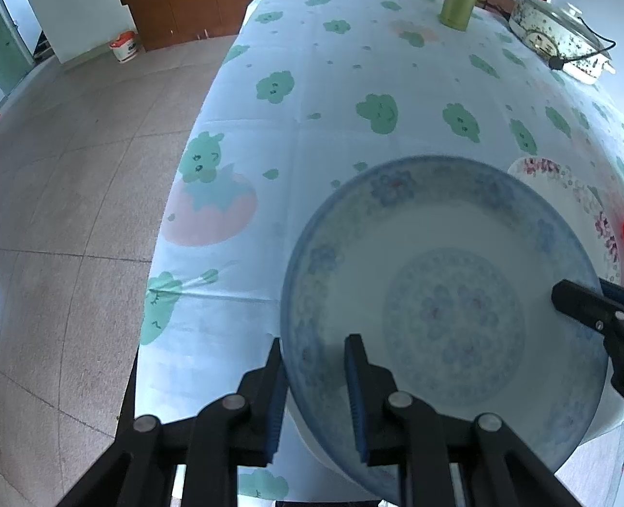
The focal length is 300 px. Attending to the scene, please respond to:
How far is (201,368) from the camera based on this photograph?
185 mm

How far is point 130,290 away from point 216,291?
3.649ft

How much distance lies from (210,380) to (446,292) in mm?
161

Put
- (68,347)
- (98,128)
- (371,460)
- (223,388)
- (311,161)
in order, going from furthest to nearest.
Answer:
(98,128), (68,347), (311,161), (223,388), (371,460)

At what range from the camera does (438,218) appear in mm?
154

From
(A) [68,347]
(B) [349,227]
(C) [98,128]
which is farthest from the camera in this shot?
(C) [98,128]

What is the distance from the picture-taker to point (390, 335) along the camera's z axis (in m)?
0.133

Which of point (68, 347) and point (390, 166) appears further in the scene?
point (68, 347)

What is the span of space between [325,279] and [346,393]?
0.053m

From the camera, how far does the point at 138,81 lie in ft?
5.565

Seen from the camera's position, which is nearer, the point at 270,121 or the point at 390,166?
the point at 390,166

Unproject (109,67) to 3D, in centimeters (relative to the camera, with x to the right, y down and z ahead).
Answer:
(-193.0, -181.0, 189.9)

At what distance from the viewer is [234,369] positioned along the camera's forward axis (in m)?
0.185

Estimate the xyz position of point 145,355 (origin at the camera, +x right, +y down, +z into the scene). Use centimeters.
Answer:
(-12.7, 7.5, 18.8)

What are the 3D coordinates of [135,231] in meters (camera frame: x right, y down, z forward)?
(-0.803, -0.112, 1.178)

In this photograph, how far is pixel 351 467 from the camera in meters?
0.087

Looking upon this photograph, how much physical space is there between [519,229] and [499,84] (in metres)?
0.337

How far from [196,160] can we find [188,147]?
0.076 feet

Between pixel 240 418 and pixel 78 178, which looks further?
pixel 78 178

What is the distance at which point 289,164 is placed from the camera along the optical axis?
25.1 centimetres

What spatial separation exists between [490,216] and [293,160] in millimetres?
169

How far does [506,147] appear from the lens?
0.267 m

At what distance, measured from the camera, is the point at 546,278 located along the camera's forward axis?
5.35 inches
